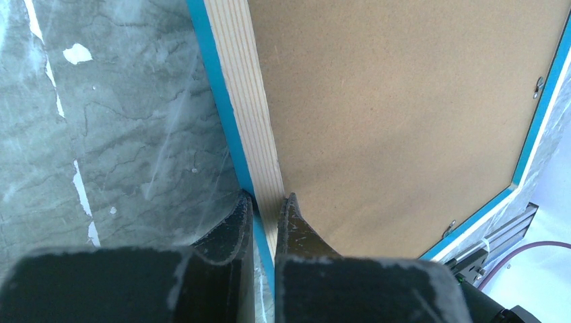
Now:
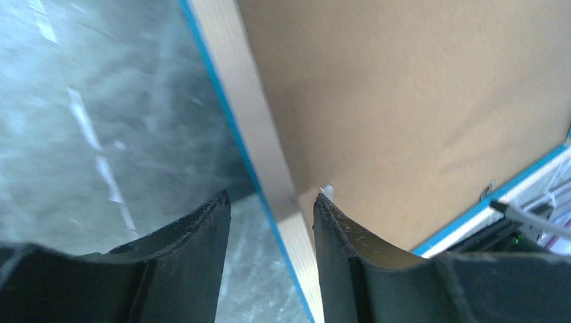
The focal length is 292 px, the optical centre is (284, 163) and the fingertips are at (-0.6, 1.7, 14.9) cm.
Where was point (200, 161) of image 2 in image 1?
[189, 224]
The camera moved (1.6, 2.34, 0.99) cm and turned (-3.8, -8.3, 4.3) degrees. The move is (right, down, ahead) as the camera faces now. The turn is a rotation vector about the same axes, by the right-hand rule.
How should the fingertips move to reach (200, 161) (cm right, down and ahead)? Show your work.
Match in image 1: (189, 224)
Lens distortion: small
Corrected for the turn = (189, 224) rotated by (3.8, 8.3, -4.3) degrees = (239, 207)
Shift in y = 207 - 161 = 46 px
Pixels from centre = 207 - 163 = 44 px
Depth = (focal length * move down - pixels from centre * move ahead) / shift = (292 * 2.34 - 44 * 0.99) / 46 = (683.28 - 43.56) / 46 = 639.72 / 46 = 13.9 cm
Right of the camera = (x - centre x) * depth / focal length = (200 - 284) * 13.9 / 292 = -4.0 cm
Down from the camera = (y - centre y) * depth / focal length = (161 - 163) * 13.9 / 292 = -0.1 cm
Offset = (right, down, depth) - fingertips = (-4.0, -0.1, 13.9) - (-0.6, 1.7, 14.9) = (-3.4, -1.8, -1.0) cm
Between the fingers? no
